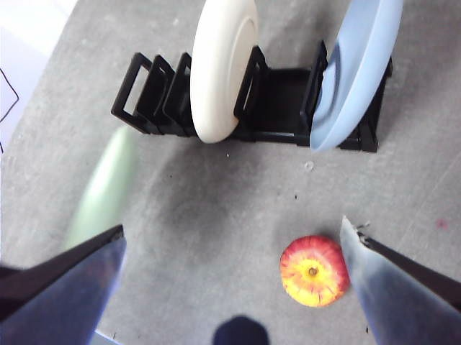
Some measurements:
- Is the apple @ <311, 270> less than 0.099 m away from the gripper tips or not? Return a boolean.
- false
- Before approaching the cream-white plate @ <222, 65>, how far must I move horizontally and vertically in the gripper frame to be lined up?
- left by 0.014 m, up by 0.053 m
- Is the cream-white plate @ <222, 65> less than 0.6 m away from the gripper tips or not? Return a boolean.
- true
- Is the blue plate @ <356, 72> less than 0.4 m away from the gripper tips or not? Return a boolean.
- true
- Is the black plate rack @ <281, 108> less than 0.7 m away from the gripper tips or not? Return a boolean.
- true
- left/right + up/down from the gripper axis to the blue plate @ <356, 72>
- right by 0.095 m, up by 0.053 m
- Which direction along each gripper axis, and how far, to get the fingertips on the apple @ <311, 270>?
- right by 0.074 m, down by 0.134 m, forward by 0.147 m
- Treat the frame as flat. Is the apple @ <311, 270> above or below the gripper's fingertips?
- below
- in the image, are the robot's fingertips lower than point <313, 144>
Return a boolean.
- true
